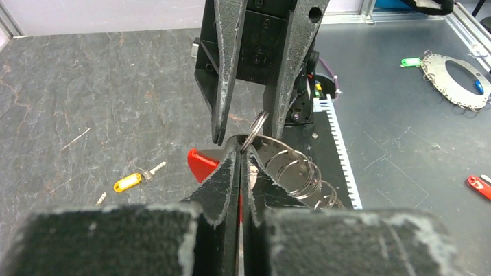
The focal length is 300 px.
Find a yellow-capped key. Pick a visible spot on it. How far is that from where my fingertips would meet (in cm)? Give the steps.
Where the fingertips would meet: at (240, 149), depth ≈ 14.9 cm
Yellow-capped key: at (132, 180), depth ≈ 51.3 cm
Forward = object depth - fingertip depth = 51.3 - 14.9 = 36.4 cm
Right of the fingertips ≈ -19.4 cm
Down from the fingertips ≈ 9.9 cm
Total distance = √(forward² + right² + down²) = √(36.4² + (-19.4)² + 9.9²) = 42.4 cm
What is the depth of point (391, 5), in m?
0.831
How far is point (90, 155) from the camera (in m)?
0.558
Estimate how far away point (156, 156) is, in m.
0.550
